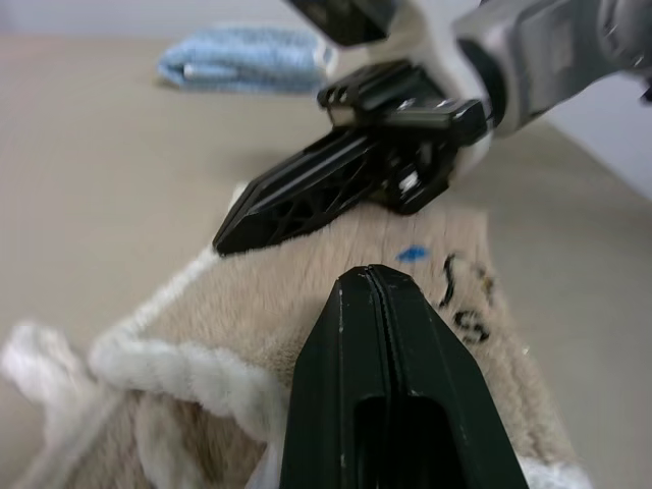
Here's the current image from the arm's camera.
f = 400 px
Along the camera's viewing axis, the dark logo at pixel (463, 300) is 12.1 cm out.
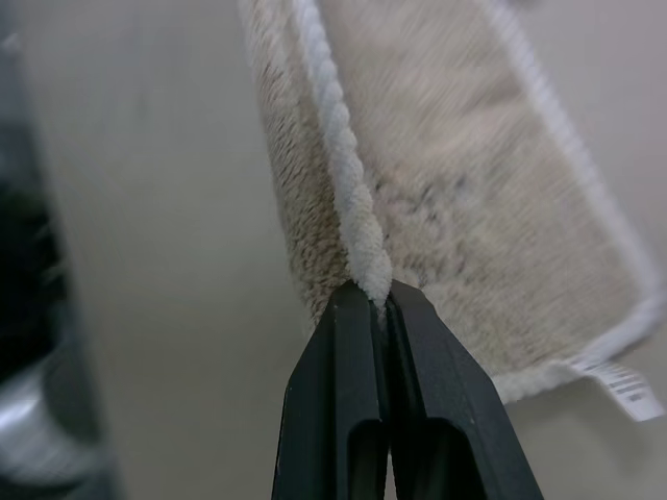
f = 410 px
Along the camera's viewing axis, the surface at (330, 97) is 10.2 cm out.
